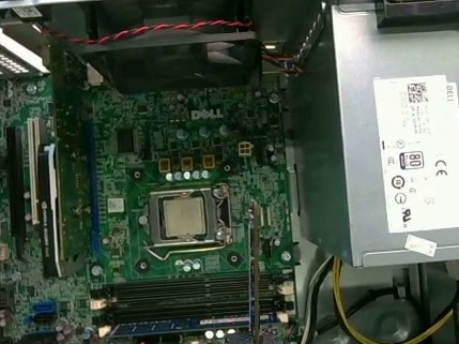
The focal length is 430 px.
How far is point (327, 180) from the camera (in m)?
0.252
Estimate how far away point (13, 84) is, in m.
0.356
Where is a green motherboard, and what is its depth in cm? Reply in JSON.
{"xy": [154, 148], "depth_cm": 35.4}
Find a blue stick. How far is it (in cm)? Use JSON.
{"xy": [176, 326], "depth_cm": 32.8}
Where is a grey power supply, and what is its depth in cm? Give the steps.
Pixel: (401, 126)
Edges: (391, 30), (407, 262)
Size in pixels = sqrt((407 - 391)^2 + (262 - 30)^2) = 233 px
True size: about 11.8 cm
Distance = focal length * true size / size in pixels = 430 * 11.8 / 233 = 21.8 cm
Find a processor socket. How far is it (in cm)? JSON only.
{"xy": [184, 215], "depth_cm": 34.7}
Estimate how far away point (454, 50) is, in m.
0.217
